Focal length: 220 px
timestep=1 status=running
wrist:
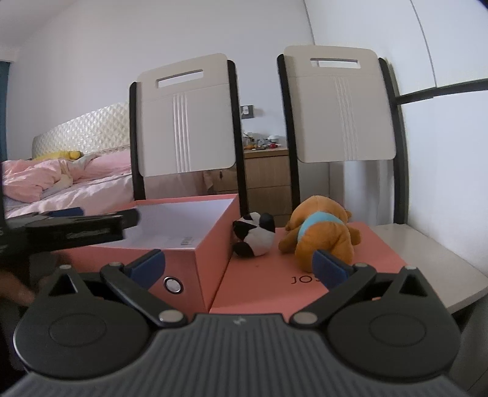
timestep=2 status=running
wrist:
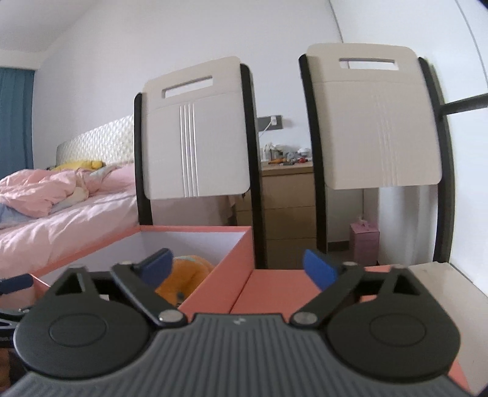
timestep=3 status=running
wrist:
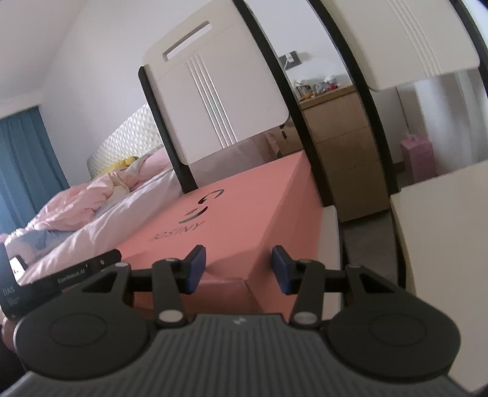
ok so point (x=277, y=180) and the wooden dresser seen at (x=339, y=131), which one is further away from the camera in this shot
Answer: The wooden dresser seen at (x=339, y=131)
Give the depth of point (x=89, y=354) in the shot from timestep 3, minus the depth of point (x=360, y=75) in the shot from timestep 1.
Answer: -47.1 cm
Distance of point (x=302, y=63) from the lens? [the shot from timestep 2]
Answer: About 42.5 cm
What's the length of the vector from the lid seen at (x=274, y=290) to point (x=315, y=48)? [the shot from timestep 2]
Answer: About 51.2 cm
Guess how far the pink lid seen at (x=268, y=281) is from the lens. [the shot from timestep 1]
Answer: About 32.0 cm
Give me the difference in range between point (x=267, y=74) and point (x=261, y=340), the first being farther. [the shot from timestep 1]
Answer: About 127.9 cm
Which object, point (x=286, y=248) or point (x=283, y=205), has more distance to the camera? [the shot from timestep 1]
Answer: Point (x=283, y=205)
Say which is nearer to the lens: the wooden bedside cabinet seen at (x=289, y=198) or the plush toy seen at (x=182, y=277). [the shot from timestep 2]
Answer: The plush toy
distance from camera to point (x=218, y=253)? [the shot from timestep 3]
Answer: About 16.2 cm
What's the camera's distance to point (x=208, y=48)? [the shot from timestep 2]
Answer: About 131.3 cm
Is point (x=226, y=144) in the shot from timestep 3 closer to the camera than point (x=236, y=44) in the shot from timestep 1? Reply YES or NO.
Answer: YES
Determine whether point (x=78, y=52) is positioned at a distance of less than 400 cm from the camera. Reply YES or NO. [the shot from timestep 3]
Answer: YES
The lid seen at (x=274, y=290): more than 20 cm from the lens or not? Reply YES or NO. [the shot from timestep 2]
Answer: YES
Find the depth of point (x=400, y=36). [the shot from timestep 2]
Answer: About 43.3 cm
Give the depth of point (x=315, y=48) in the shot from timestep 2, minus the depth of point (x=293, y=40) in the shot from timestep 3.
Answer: -61.5 cm
